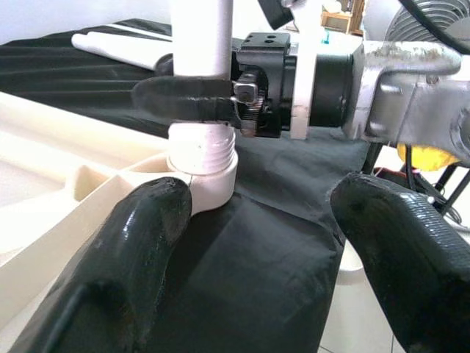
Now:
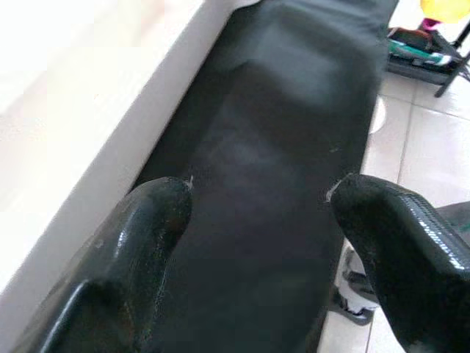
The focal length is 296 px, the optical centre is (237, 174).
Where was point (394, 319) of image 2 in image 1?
on the gripper
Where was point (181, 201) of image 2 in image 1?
on the gripper
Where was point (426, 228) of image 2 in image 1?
on the gripper
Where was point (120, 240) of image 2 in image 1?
on the gripper
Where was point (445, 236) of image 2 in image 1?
on the gripper
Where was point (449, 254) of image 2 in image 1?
on the gripper
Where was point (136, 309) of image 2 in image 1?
on the gripper
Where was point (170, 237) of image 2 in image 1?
on the gripper
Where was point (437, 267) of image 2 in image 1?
on the gripper
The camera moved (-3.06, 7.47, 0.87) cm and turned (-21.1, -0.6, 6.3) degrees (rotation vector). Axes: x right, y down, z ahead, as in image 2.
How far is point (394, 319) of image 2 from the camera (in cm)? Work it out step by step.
In image 1: it moves with the camera, so can't triangulate
Depth ≈ 6.9 cm
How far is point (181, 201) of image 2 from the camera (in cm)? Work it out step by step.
In image 1: it moves with the camera, so can't triangulate
Depth ≈ 9.0 cm
